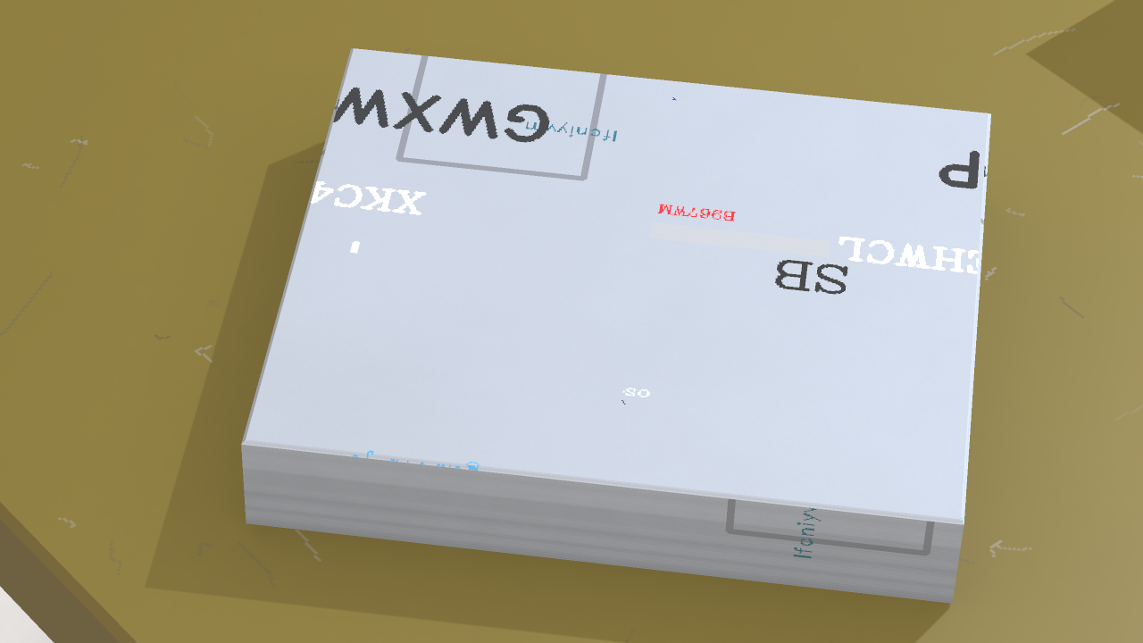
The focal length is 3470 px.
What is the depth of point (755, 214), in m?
0.802
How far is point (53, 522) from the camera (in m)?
0.763
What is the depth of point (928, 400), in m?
0.760
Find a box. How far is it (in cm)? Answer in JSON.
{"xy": [630, 326], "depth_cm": 77.4}
